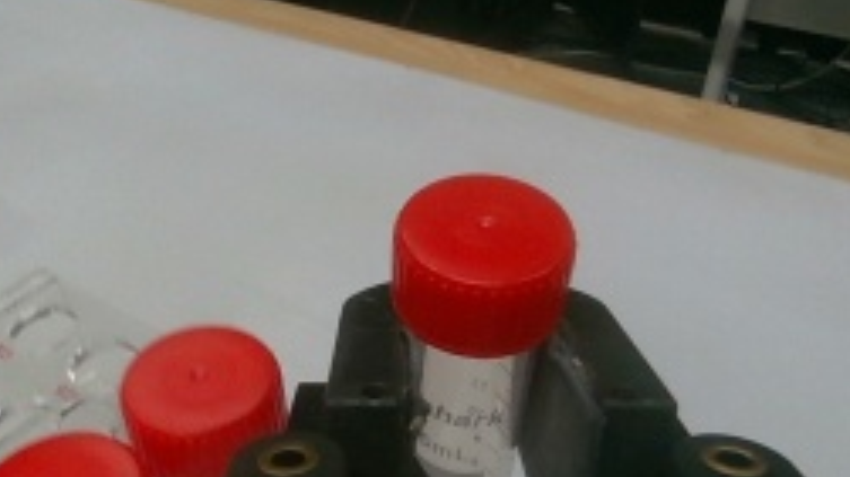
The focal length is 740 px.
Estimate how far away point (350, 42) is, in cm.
55.1
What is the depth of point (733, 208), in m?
0.349
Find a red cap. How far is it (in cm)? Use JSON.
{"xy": [482, 258], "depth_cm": 6.8}
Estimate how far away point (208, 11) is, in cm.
60.8
